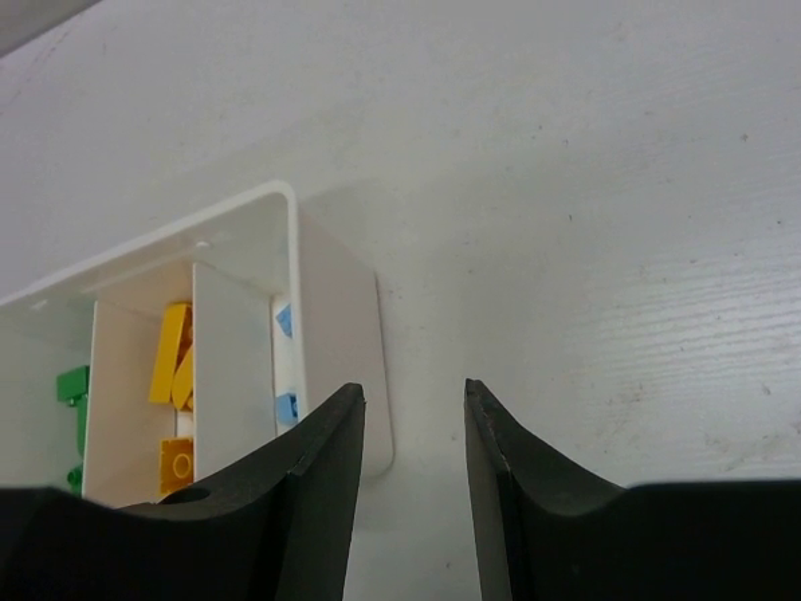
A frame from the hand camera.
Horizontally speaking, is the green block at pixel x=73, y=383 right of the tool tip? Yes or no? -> no
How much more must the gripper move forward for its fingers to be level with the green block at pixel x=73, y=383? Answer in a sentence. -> Along where the gripper points, the separation between its tips and the green block at pixel x=73, y=383 is 12.7 centimetres.
